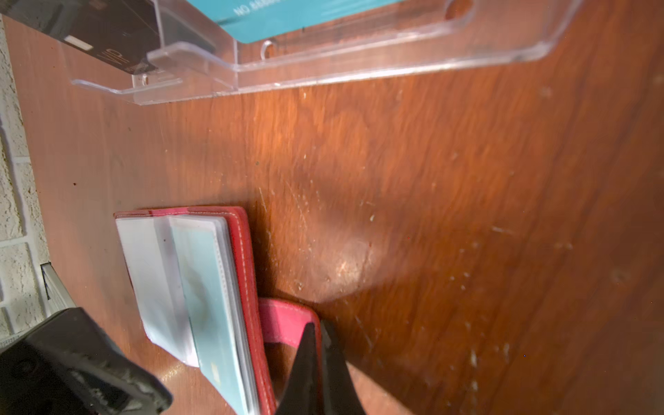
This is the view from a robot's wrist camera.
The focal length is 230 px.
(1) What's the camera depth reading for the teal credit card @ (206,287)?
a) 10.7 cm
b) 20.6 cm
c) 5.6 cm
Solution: a)
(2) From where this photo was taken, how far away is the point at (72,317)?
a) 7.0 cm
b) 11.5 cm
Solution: b)
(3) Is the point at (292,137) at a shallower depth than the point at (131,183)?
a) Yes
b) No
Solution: a)
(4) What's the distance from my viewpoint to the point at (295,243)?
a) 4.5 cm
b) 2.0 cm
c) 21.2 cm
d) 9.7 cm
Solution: d)
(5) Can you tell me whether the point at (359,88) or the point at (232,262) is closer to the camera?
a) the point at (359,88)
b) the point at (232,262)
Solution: a)
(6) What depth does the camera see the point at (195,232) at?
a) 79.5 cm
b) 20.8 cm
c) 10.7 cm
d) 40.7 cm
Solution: c)
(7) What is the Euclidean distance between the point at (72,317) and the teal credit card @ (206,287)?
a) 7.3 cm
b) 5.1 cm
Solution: a)
